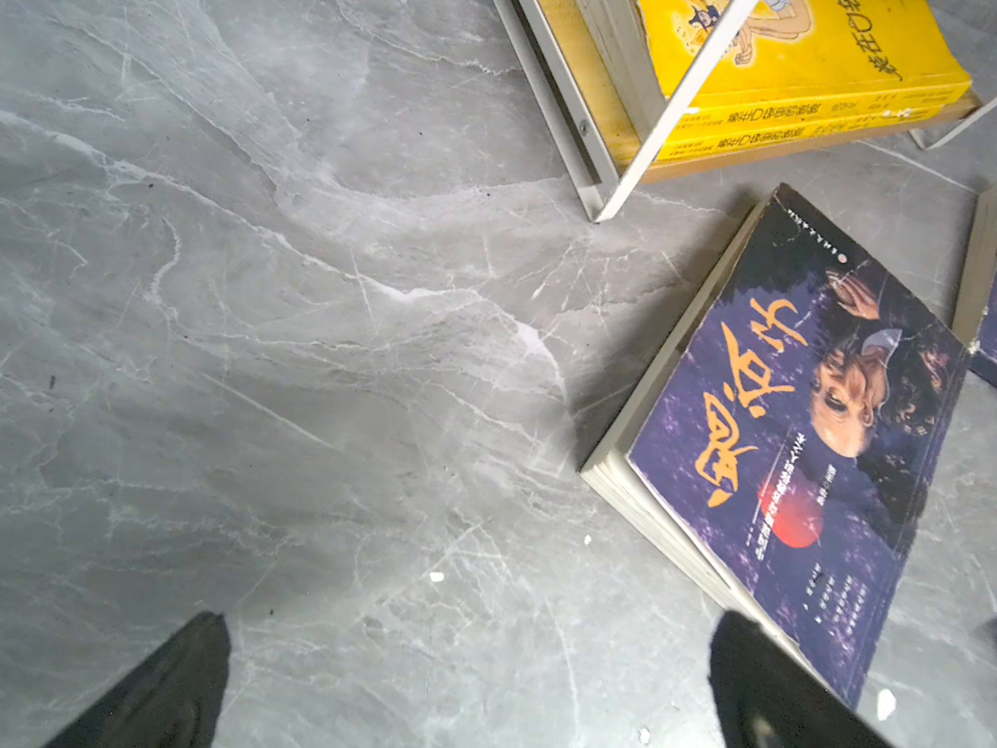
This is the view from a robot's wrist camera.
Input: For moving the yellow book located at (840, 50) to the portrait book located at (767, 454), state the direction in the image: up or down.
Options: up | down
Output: down
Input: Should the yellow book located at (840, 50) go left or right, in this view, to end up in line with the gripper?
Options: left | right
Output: left
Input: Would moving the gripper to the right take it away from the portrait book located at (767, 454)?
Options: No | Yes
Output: No
